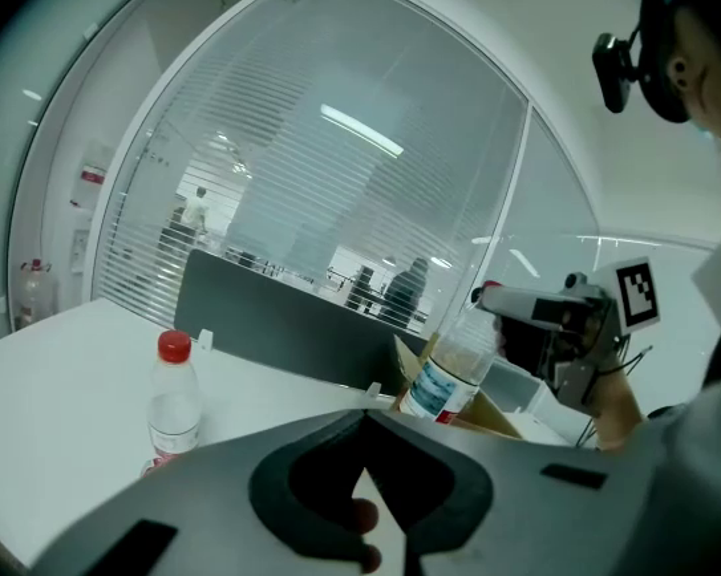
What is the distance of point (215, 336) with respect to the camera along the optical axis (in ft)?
1.545

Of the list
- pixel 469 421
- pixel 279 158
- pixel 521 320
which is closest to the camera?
pixel 521 320

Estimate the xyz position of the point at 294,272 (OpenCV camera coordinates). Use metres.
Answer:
(-0.196, -0.047, 0.578)

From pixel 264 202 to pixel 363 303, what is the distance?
1.393ft

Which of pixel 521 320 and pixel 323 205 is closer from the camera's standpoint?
pixel 521 320

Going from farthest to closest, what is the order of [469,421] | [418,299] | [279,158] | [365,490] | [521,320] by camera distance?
[418,299], [279,158], [469,421], [365,490], [521,320]

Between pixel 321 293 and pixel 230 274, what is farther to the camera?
pixel 321 293

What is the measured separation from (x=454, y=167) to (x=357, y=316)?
632 mm

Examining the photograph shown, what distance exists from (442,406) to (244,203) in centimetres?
64.1

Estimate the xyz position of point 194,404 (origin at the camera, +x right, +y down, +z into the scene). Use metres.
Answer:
(-0.176, 0.118, 0.154)

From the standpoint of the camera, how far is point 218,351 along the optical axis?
478 millimetres

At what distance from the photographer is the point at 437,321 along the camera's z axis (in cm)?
73.0

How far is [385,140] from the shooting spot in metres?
0.572

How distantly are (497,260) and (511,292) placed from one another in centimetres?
72.7

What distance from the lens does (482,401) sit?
1.402 feet

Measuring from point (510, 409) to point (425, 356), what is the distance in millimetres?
1014

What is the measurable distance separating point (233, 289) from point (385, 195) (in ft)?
1.709

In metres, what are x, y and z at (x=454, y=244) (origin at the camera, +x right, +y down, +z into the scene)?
(0.343, -0.162, 0.692)

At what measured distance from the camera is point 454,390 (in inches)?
6.73

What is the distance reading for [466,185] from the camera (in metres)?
0.663

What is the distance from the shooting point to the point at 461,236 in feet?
2.272

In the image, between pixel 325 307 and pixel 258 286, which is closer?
pixel 258 286

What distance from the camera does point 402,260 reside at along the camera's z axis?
655mm
